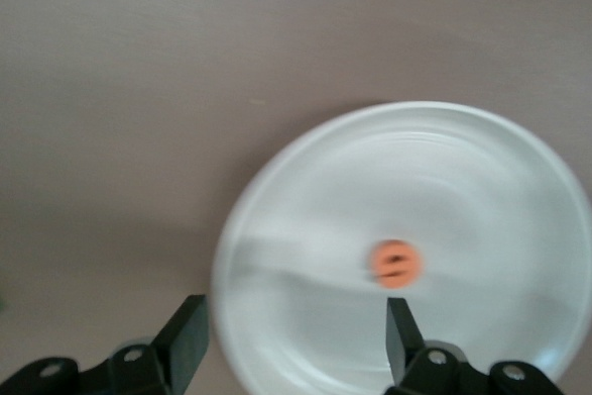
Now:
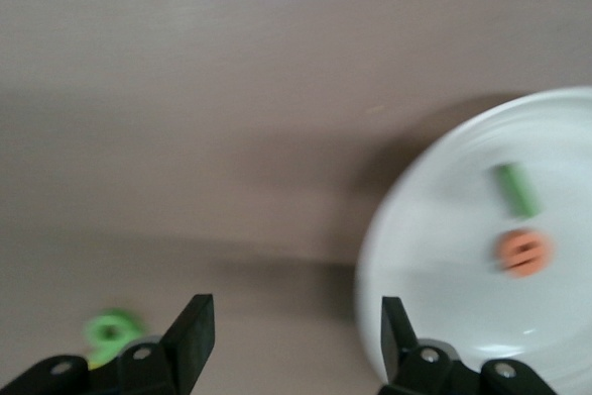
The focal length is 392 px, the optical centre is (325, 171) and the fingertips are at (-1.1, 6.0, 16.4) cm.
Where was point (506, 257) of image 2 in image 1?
[377, 267]
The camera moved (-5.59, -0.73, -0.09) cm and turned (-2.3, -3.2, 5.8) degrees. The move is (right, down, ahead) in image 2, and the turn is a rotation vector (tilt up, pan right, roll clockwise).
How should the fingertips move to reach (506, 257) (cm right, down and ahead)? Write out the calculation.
Match in image 1: (377, 267)
Lens distortion: small
Without the rotation = (377, 267) rotated by (2.3, 3.2, -5.8) degrees = (408, 245)
Shift in x = 408 - 506 = -98 px
Pixels from centre = 408 - 325 = 83 px
Depth = (focal length * move right - pixels from centre * move ahead) / shift = (392 * (-5.59) - 83 * (-0.09)) / (-98) = (-2191.28 - (-7.47)) / (-98) = -2183.81 / (-98) = 22.3 cm
Right of the camera ≈ 10.4 cm
Down from the camera ≈ 4.9 cm
From the fingertips = (right, down, depth) - fingertips = (10.4, 4.9, 22.3) - (-1.1, 6.0, 16.4) = (11.5, -1.1, 5.9) cm
Would the fingertips close on that exact spot? no
